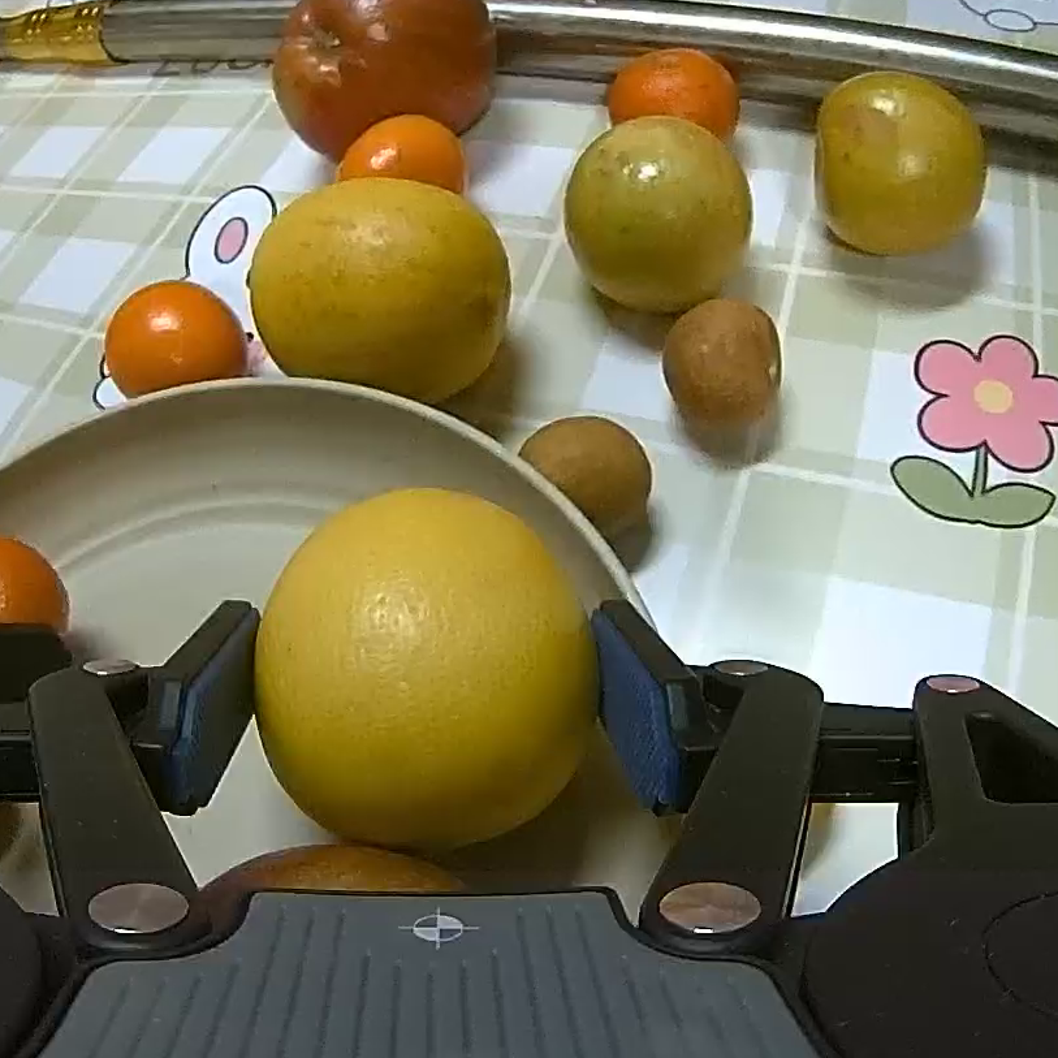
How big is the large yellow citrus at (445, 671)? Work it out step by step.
True span ≈ 4.5 cm
Opposite edges: (255, 671), (595, 671)
Span in pixels = 595 - 255 = 340 px
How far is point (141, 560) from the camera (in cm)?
22.2
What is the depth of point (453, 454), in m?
0.197
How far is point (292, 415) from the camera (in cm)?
21.7
